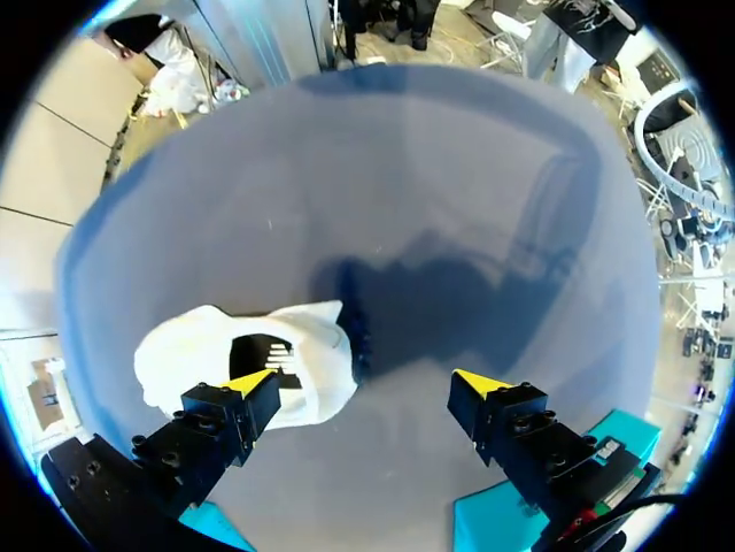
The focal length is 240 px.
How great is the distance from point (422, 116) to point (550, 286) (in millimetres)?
262

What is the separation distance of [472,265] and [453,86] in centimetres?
25.9

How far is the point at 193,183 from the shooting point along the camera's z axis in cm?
24.6

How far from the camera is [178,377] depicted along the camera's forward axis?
8.99 inches

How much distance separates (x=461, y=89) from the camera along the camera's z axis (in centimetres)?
24.6

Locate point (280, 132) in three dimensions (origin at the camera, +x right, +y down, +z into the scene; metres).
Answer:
(-0.104, -0.182, 0.246)

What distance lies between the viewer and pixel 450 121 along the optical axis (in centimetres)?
24.4

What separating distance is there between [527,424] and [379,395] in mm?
196

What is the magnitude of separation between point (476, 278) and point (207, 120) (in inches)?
16.96

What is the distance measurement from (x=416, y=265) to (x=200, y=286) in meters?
0.25

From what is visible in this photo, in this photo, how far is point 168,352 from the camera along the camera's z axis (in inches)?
9.02

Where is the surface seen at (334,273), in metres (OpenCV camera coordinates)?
(-0.031, -0.008, 0.239)

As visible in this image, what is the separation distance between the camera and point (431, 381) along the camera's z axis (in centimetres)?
23.4

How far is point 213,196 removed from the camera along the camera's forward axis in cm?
24.5

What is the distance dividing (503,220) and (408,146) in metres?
0.14

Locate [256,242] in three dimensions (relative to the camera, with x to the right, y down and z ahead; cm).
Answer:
(-11.8, -4.2, 24.2)

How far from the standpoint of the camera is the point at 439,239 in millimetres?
239

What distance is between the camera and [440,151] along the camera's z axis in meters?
0.24
